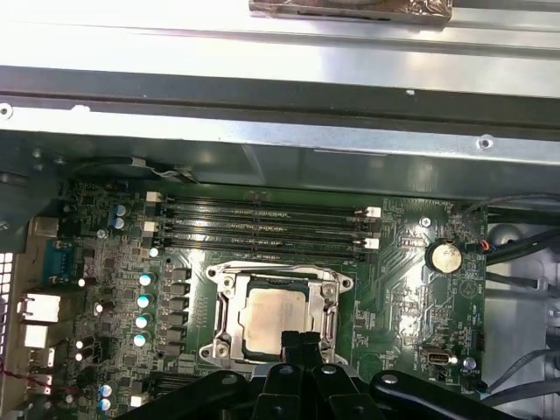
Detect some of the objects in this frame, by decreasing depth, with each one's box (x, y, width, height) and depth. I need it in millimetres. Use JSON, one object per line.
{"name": "black cable", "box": [486, 272, 52, 17], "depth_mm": 252}
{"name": "black cable", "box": [486, 228, 74, 37], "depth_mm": 246}
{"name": "cylindrical capacitor", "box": [115, 205, 12, 12], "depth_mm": 241}
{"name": "cylindrical capacitor", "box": [113, 217, 12, 12], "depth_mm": 240}
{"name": "green computer motherboard", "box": [44, 181, 442, 238], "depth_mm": 239}
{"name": "cylindrical capacitor", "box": [139, 272, 18, 15], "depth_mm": 237}
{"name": "cylindrical capacitor", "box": [75, 335, 19, 15], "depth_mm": 237}
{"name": "black cable", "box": [462, 193, 98, 48], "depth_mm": 237}
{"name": "cylindrical capacitor", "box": [136, 294, 17, 15], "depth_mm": 236}
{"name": "cylindrical capacitor", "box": [75, 347, 19, 14], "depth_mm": 236}
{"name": "cylindrical capacitor", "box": [135, 313, 17, 16], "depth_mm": 235}
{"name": "cylindrical capacitor", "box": [78, 277, 19, 11], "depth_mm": 235}
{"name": "metal CPU socket bracket", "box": [199, 261, 155, 111], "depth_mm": 235}
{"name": "cylindrical capacitor", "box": [133, 332, 17, 15], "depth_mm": 234}
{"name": "cylindrical capacitor", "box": [94, 301, 22, 12], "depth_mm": 234}
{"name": "cylindrical capacitor", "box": [99, 384, 14, 14], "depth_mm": 233}
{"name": "cylindrical capacitor", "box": [98, 397, 16, 14], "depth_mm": 232}
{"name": "black cable", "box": [67, 157, 131, 27], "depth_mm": 222}
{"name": "black cable", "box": [482, 378, 78, 29], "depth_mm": 195}

